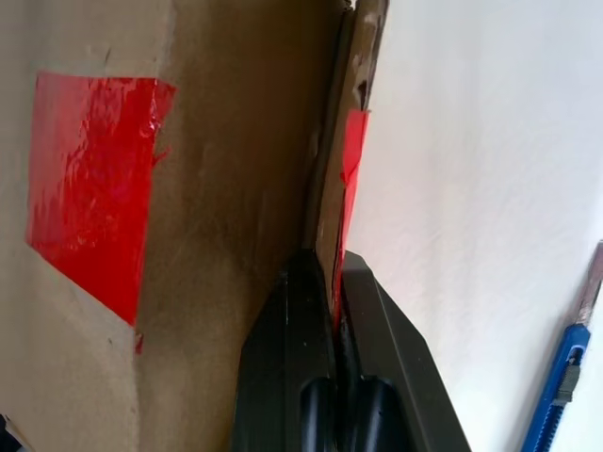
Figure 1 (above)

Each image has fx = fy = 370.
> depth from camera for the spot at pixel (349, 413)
0.061 meters.
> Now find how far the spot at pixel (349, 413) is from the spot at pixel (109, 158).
0.072 meters.
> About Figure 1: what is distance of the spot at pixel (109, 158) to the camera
0.082 meters.
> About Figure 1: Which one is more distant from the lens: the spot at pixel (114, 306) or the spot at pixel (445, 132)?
The spot at pixel (445, 132).
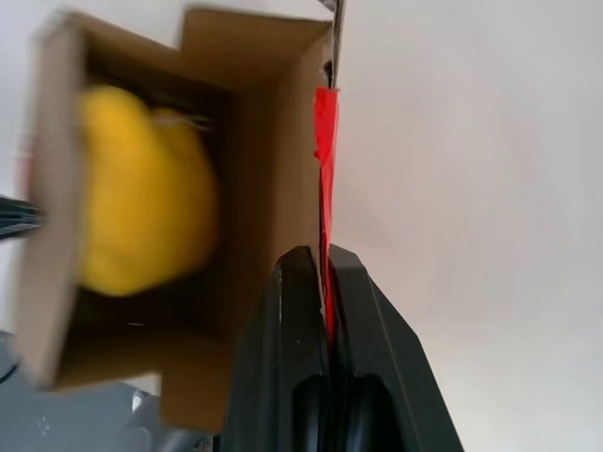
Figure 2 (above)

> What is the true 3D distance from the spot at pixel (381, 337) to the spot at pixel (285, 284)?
0.019 meters.
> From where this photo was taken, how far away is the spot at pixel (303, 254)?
0.079 meters.
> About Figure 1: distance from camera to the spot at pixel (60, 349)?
0.102 meters.
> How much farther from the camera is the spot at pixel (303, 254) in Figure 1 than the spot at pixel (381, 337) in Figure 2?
0.025 meters.
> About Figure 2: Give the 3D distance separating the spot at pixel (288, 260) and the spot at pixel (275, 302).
0.012 meters.
